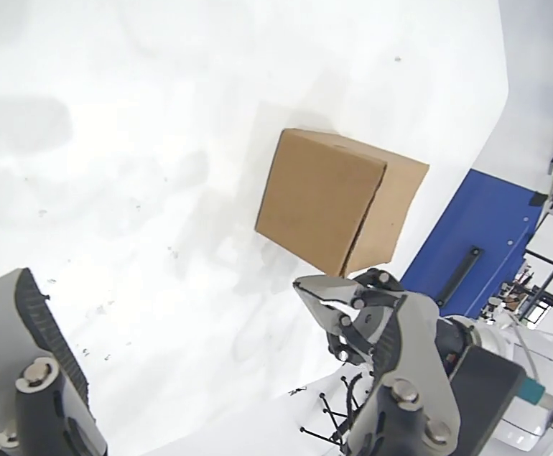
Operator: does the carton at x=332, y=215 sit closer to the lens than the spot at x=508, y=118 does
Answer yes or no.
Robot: Yes
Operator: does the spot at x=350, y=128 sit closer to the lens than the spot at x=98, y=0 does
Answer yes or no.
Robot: No
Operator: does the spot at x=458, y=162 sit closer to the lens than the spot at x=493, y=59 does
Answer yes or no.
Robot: No
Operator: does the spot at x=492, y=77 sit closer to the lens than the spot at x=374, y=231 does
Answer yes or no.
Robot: No
